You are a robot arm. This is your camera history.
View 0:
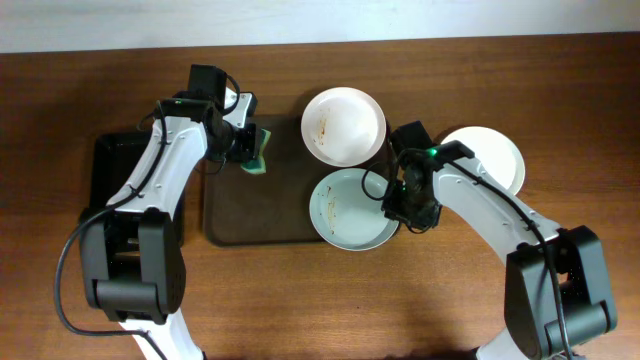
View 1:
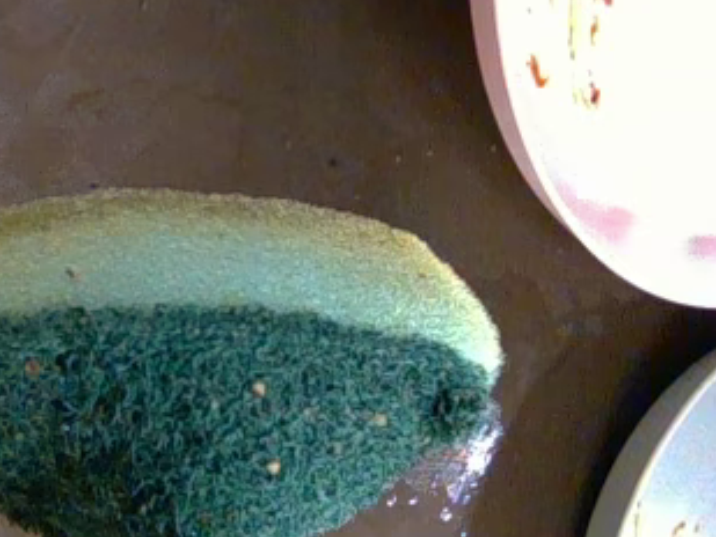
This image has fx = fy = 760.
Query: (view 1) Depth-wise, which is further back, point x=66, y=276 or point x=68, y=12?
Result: Point x=68, y=12
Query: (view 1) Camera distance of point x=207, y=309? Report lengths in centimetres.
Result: 6.8 centimeters
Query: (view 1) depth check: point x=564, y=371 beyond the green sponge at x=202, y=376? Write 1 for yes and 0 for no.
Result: 1
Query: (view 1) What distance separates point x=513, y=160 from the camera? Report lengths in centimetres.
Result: 21.1 centimeters
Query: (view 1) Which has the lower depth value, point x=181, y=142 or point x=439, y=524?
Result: Point x=181, y=142
